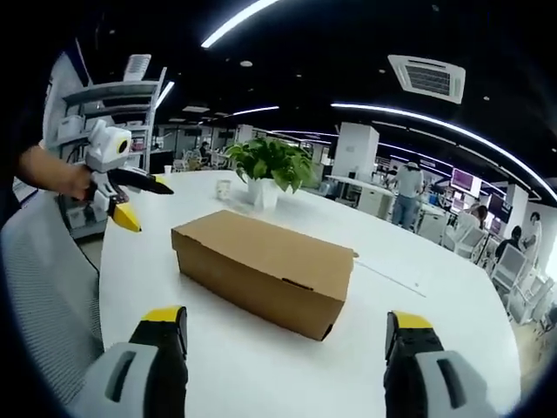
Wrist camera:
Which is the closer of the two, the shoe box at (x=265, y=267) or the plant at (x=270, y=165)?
The shoe box is nearer the lens.

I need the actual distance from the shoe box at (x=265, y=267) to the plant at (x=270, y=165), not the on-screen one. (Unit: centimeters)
Approximately 55.1 cm.

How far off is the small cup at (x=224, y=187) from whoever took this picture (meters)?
It's 0.802 m away.

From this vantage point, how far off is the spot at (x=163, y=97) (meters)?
3.180 m from the camera.

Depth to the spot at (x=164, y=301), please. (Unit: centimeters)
Roughly 23.4 cm.

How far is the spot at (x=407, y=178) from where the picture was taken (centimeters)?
Looks like 221.6 cm.

